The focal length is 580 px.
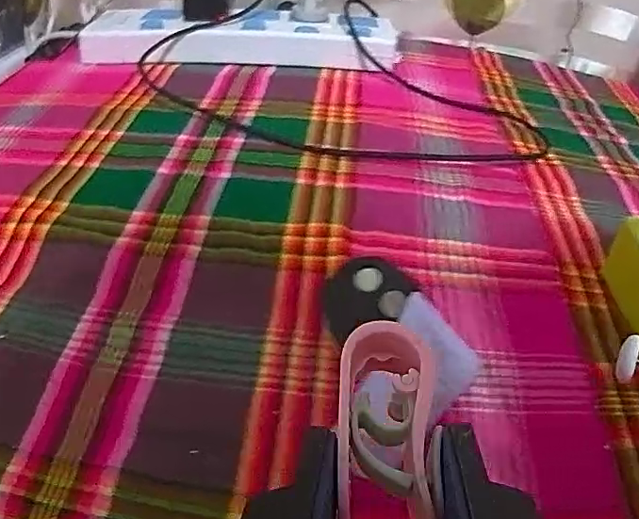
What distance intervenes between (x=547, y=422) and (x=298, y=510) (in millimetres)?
133

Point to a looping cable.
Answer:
(349, 150)

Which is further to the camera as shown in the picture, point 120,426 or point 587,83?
point 587,83

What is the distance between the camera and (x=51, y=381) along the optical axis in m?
0.190

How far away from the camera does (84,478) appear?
162mm

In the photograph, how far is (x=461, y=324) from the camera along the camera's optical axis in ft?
0.744

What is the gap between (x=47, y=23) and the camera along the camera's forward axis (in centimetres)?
46.5

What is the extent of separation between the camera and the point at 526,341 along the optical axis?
221 millimetres

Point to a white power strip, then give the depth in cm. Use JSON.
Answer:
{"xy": [236, 39], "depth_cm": 42.1}

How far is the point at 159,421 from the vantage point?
18.2cm

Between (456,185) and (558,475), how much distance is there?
178 mm

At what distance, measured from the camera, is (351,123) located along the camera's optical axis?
357 millimetres

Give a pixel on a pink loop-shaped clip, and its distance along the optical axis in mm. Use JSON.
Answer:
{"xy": [382, 331], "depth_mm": 131}

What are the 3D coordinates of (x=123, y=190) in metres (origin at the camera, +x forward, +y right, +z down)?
(0.285, -0.100, -0.036)

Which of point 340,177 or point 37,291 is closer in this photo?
point 37,291

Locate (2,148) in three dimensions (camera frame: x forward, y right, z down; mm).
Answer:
(316, -196, -70)

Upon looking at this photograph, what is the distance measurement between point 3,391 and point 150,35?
0.320m

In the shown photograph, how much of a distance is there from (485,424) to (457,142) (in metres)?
0.211

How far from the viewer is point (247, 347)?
21.0cm

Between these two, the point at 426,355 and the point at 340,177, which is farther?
the point at 340,177
